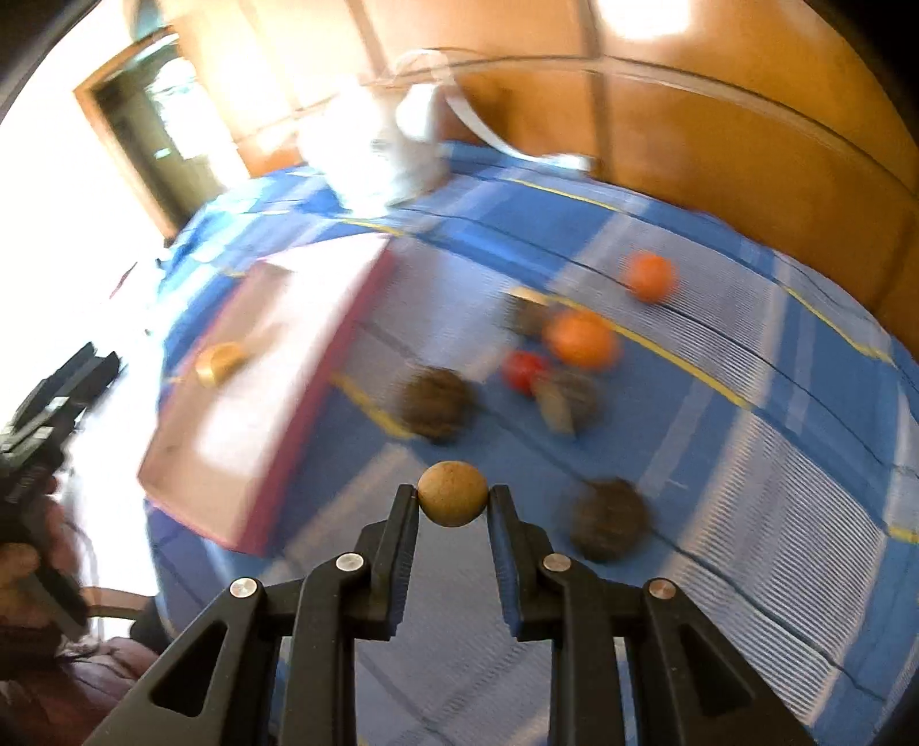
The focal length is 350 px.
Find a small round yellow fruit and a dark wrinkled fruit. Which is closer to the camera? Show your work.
Small round yellow fruit: at (451, 488), depth ≈ 10.9 cm
Dark wrinkled fruit: at (438, 402), depth ≈ 19.9 cm
Depths: 10.9 < 19.9
Closer to the camera: small round yellow fruit
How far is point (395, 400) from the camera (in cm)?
23.4
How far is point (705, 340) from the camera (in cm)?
20.1
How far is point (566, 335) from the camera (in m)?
0.199
